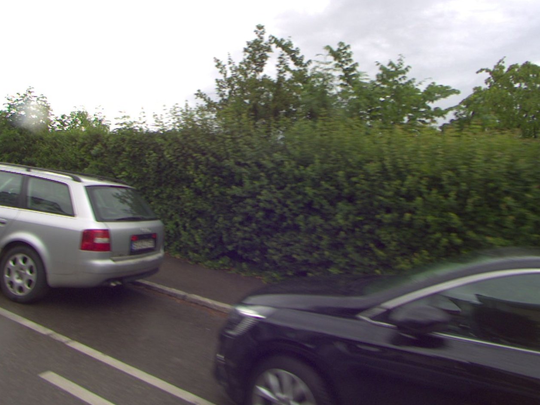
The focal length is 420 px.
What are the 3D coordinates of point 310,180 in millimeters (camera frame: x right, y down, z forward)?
(631, -336, 6758)

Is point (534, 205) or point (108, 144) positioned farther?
point (108, 144)

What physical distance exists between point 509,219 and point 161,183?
597 centimetres

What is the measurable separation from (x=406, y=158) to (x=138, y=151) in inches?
213

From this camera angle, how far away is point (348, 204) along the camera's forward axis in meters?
6.56

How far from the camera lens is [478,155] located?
5.99 meters

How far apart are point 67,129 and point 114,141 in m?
3.20

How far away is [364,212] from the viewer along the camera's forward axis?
6446mm

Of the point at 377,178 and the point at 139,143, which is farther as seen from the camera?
the point at 139,143

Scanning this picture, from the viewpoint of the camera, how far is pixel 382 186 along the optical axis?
20.9 feet

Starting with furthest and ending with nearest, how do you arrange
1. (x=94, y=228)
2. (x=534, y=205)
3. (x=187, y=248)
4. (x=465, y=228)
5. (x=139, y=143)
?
(x=139, y=143) > (x=187, y=248) > (x=465, y=228) > (x=534, y=205) > (x=94, y=228)

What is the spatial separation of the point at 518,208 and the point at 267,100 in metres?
5.14

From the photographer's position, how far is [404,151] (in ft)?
20.5

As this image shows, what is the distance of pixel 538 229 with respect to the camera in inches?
217

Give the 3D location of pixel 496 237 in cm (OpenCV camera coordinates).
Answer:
(295, 44, 581)

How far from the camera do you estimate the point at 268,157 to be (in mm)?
6927

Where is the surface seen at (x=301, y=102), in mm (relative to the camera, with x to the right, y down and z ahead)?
(654, -2044, 8994)

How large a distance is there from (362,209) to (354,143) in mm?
1289

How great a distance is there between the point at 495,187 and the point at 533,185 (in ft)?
1.41

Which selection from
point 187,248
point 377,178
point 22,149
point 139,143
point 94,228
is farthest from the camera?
point 22,149

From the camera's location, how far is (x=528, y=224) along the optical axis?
5564 mm

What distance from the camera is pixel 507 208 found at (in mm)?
5650

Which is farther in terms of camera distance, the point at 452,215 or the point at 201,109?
the point at 201,109
